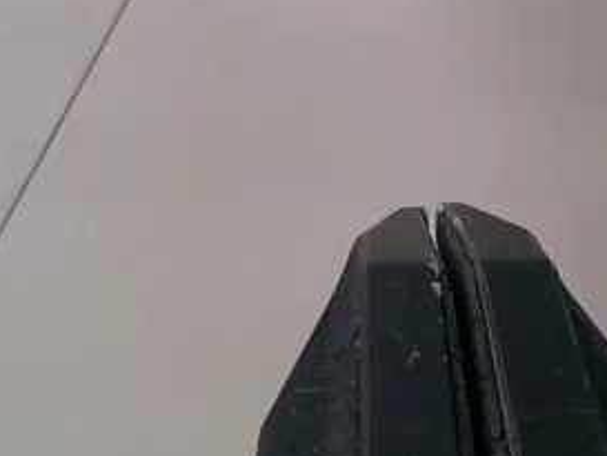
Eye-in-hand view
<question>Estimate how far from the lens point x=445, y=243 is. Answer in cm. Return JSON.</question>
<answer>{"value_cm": 8.4}</answer>
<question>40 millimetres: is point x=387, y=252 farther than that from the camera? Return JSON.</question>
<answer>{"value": true}</answer>
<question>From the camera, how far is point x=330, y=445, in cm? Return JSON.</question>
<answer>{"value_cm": 6.5}</answer>
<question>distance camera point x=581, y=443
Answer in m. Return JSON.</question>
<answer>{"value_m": 0.062}</answer>
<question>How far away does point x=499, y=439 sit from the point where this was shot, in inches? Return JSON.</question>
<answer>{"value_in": 2.5}</answer>
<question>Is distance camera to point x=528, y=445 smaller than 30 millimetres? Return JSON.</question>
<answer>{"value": false}</answer>
